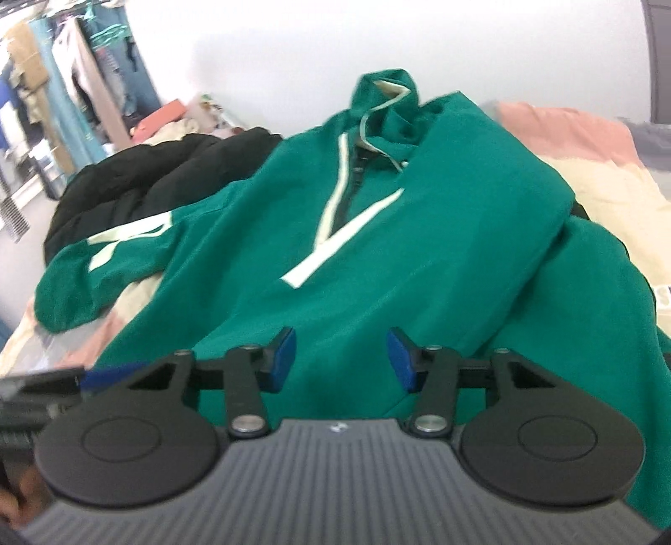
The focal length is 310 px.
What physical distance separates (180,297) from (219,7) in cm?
192.6

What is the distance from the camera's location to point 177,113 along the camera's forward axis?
1.690 metres

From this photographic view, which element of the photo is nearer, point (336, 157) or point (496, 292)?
point (496, 292)

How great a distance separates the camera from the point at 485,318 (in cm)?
18.4

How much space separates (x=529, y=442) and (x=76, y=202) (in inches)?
30.84

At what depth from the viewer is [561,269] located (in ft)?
0.584

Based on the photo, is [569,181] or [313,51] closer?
[569,181]

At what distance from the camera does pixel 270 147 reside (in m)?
0.612

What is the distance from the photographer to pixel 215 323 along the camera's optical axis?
26.2 cm

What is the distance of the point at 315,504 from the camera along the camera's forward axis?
1.49 inches

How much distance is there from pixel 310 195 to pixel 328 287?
7.28 inches

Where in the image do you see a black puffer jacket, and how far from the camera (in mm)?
(139, 180), 629 mm

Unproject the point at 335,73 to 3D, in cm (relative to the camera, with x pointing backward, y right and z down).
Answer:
(-142.9, -3.6, -99.7)

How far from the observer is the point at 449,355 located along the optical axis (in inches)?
3.57

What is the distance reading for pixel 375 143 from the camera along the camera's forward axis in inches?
15.85

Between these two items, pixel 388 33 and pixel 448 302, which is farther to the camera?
pixel 388 33

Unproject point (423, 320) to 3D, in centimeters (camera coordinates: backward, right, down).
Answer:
(-19.9, 5.4, 3.8)

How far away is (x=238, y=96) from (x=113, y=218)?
151.7cm
